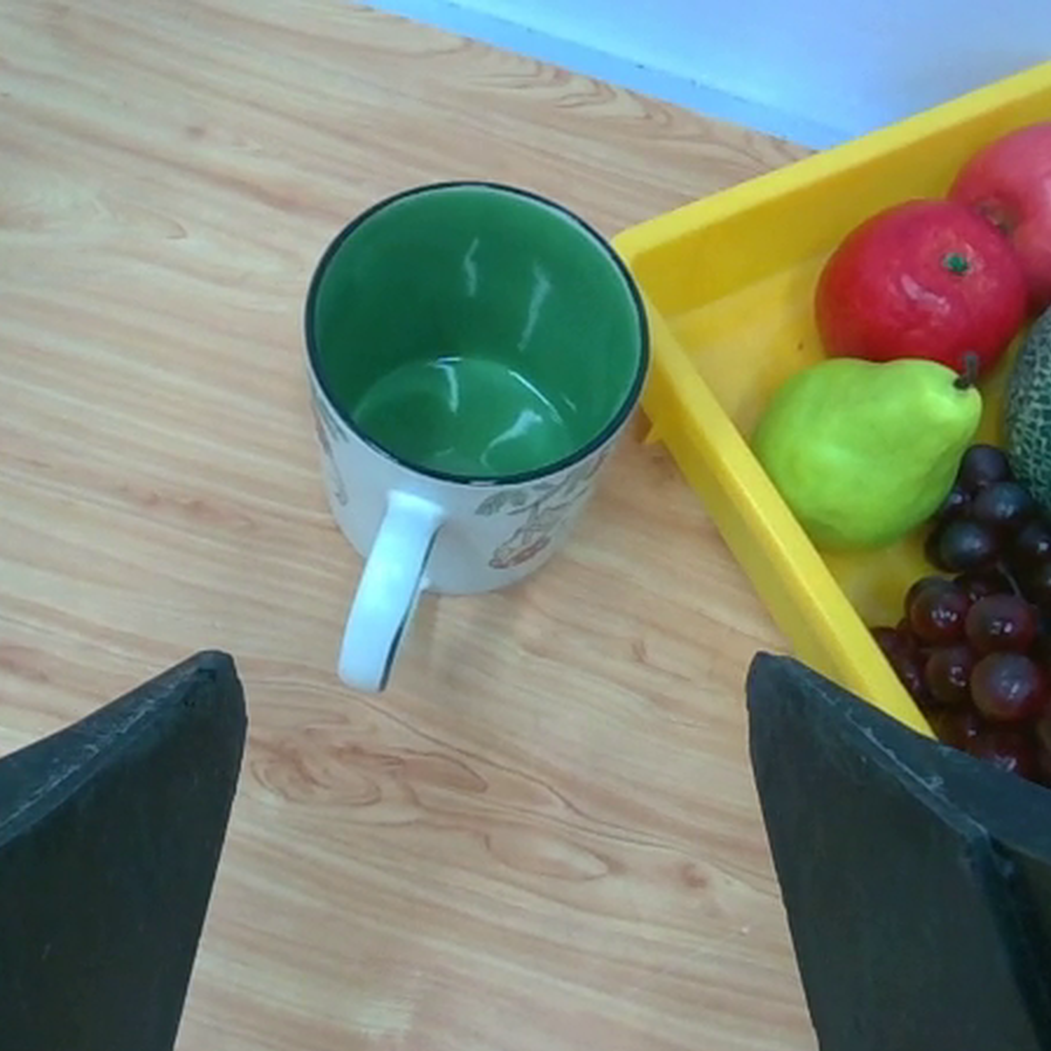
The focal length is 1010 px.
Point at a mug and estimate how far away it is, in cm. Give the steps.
Position in the image: (474, 303)
Edge pixels: (461, 183), (501, 586)
Apparent span = √((501 - 461)² + (586 - 183)²) = 405 px
Actual span ≈ 13.5 cm
Depth = focal length · actual span / apparent span = 1010 · 13.5 / 405 = 33.7 cm
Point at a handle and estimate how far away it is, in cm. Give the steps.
Position in the image: (399, 555)
Edge pixels: (358, 686), (418, 497)
Apparent span = √((418 - 358)² + (686 - 497)²) = 198 px
Actual span ≈ 5.9 cm
Depth = focal length · actual span / apparent span = 1010 · 5.9 / 198 = 30.1 cm
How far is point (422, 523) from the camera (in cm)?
28.8
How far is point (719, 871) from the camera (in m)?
0.358
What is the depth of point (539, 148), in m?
0.453
